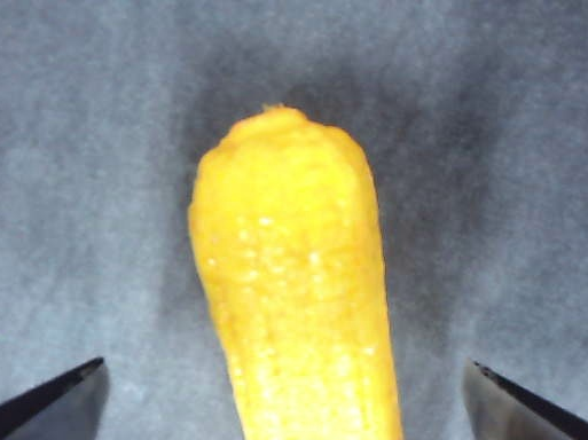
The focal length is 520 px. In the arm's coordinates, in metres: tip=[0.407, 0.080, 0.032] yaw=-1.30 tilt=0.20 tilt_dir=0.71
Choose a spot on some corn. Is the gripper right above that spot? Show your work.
Corn: pixel (304, 344)
Where the gripper would land: (295, 373)
Offset right in the picture ≈ 0.004 m
Offset up in the picture ≈ 0.015 m
Picture right, in the arm's axes = (cos(yaw), sin(yaw)) = (cos(-1.30), sin(-1.30)) = (0.267, -0.964)
Picture up, in the arm's axes = (-sin(yaw), cos(yaw)) = (0.964, 0.267)
Move = offset right × picture right + offset up × picture up = 0.004 × (0.267, -0.964) + 0.015 × (0.964, 0.267) = (0.016, 0.000) m
New position = tip + move = (0.407, 0.080) + (0.016, 0.000) = (0.423, 0.080) m
Distance to move = √(0.016² + 0.000²) = 0.016 m
Lined up (within 0.02 m)? 0.016 < 0.02, so yes
